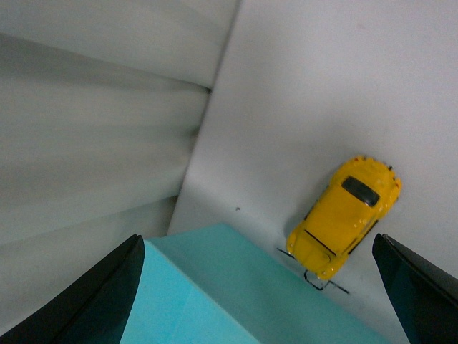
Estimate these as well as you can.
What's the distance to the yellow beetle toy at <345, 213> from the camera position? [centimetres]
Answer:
20.2 cm
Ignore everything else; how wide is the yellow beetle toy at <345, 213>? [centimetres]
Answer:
4.1 cm
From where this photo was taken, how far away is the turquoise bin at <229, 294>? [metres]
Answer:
0.198 m
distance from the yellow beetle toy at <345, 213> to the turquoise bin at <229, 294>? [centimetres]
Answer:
9.9 cm
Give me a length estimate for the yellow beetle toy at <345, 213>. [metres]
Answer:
0.102 m
